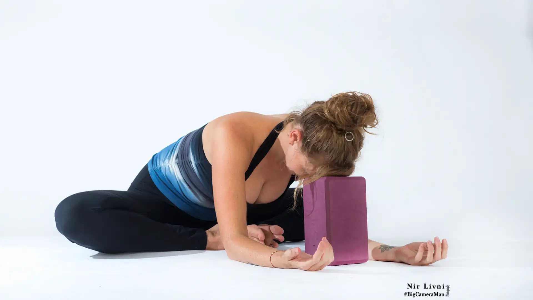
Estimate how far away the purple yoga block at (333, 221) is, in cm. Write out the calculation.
Edges: (335, 176), (335, 265)
True size ≈ 30.3 cm
Apparent size = 265 - 176 = 89 px
Focal length ≈ 450 px
Distance from the camera = focal length * true size / apparent size = 450 * 30.3 / 89 = 153.2 cm
